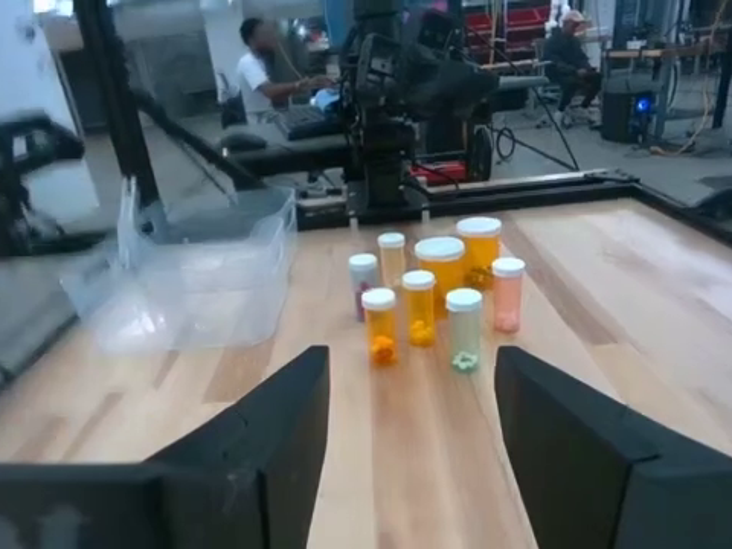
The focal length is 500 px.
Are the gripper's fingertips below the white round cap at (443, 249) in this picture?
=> Yes.
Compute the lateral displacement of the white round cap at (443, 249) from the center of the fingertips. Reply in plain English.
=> Laterally, the white round cap at (443, 249) lies away from the gripper tips by 6.9 cm to the right.
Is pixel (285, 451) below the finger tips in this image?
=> Yes.
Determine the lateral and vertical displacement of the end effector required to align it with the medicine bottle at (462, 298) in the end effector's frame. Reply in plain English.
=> The alignment correction needed for the medicine bottle at (462, 298) in the end effector's frame is 7.0 cm to the right and 8.8 cm down.
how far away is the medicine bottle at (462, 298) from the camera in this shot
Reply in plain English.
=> From the lens, the medicine bottle at (462, 298) is about 37.4 cm away.
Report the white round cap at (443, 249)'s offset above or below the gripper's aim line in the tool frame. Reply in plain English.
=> The up/down offset of the white round cap at (443, 249) from the tool axis, in the gripper's own frame, is 7.7 cm down.
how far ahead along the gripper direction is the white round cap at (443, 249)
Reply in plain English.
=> The approach-axis offset between the TCP and the white round cap at (443, 249) is 34.0 cm.
